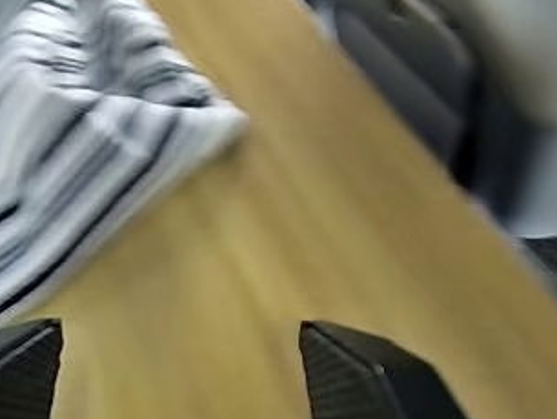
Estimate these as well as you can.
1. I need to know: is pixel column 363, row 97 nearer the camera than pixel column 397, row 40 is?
yes
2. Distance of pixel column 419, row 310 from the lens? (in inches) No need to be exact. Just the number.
4
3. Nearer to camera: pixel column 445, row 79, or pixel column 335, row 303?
pixel column 335, row 303
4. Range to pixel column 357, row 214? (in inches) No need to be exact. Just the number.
5
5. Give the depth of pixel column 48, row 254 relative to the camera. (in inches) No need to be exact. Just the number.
5
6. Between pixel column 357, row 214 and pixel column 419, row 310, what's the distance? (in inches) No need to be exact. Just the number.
1
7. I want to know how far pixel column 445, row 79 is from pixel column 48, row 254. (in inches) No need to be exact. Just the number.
4
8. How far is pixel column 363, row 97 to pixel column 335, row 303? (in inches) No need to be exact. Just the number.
2
